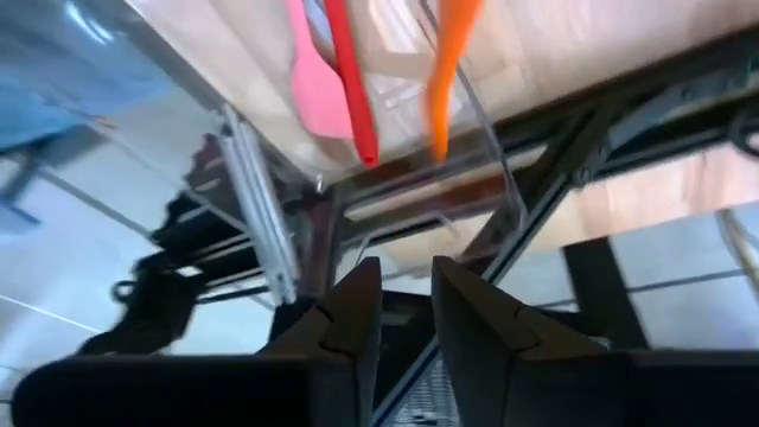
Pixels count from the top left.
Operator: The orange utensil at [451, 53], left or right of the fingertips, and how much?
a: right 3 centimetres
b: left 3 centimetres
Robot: a: right 3 centimetres
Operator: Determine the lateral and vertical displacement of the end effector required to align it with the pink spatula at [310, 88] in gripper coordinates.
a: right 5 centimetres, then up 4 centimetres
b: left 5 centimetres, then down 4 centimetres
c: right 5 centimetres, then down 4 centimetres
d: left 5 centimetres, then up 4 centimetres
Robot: d: left 5 centimetres, then up 4 centimetres
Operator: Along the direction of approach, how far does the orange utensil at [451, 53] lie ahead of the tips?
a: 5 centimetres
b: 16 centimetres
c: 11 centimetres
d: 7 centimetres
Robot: b: 16 centimetres
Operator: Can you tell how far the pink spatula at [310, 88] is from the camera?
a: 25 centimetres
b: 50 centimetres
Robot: a: 25 centimetres
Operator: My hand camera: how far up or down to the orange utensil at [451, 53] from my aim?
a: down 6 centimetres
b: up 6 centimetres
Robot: b: up 6 centimetres
